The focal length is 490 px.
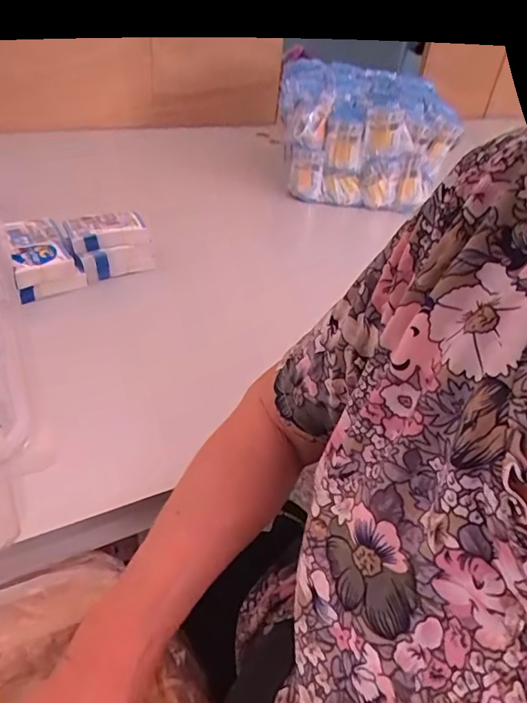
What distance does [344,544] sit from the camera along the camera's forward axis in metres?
0.252

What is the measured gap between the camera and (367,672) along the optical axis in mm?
230

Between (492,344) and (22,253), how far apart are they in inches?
23.86

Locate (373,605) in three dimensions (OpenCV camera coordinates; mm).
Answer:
(52, 119, 232)

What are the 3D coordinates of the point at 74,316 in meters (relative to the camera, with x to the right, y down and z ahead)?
(-0.264, -0.049, 0.690)

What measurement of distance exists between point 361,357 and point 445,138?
76.4 cm

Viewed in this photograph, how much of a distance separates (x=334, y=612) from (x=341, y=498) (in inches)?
2.19

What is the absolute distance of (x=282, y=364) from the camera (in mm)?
375

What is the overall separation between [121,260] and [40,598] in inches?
18.80

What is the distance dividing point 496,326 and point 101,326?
62.5 centimetres

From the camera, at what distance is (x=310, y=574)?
0.270 m

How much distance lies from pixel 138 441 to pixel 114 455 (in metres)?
0.050

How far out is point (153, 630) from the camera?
0.987 ft

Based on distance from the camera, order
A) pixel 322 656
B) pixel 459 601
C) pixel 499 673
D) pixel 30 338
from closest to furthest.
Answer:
1. pixel 499 673
2. pixel 459 601
3. pixel 322 656
4. pixel 30 338

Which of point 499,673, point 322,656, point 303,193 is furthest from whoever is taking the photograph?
point 303,193

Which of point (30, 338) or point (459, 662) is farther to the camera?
point (30, 338)

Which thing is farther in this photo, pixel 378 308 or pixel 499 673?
pixel 378 308

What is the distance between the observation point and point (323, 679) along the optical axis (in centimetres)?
24.7

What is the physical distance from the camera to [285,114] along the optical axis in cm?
94.7

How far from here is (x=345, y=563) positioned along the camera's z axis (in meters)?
0.246

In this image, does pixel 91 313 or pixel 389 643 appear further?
pixel 91 313

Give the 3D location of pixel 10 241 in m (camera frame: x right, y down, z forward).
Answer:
(-0.352, -0.152, 0.685)

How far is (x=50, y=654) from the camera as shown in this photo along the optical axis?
0.320m
